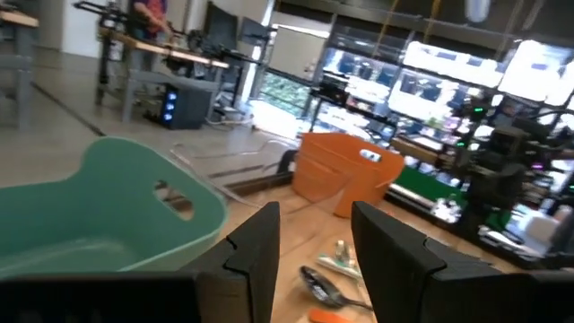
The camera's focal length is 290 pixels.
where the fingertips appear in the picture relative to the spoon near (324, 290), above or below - Above.
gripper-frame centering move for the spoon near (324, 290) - Right 29 millimeters and down 197 millimeters.
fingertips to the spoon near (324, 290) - 263 millimeters.
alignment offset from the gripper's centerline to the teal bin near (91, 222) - Left 221 millimeters and down 106 millimeters.
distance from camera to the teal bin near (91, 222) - 304 millimeters.
